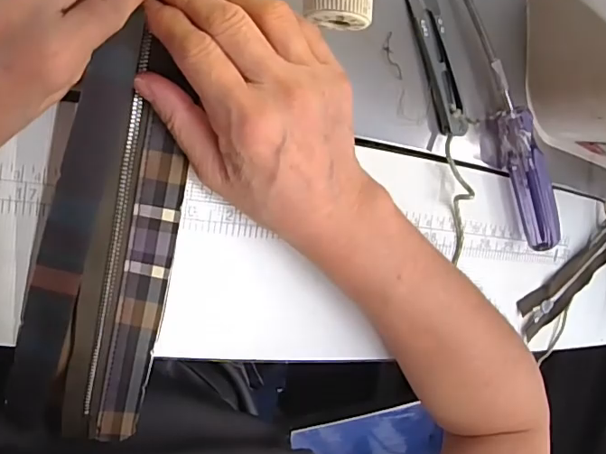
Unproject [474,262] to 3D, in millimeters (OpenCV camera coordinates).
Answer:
(117, 23, 363)

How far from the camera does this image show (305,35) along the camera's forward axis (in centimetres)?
24.1

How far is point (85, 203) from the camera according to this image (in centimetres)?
22.7

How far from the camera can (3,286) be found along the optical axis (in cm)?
22.7

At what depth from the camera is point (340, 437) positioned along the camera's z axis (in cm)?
68.6

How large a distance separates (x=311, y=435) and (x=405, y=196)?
44.1 centimetres

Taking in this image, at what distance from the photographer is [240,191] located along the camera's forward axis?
24.1 centimetres

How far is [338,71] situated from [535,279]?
0.248 m

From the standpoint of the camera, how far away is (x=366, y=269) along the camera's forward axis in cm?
27.2

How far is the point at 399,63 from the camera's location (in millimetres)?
306

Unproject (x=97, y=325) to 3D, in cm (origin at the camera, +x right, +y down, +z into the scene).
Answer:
(-9.6, 4.8, 24.9)

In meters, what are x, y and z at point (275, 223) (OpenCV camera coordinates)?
(-0.013, -0.002, 0.255)

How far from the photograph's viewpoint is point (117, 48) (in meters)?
0.214

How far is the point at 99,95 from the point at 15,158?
0.051 m

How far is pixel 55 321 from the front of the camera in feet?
0.781
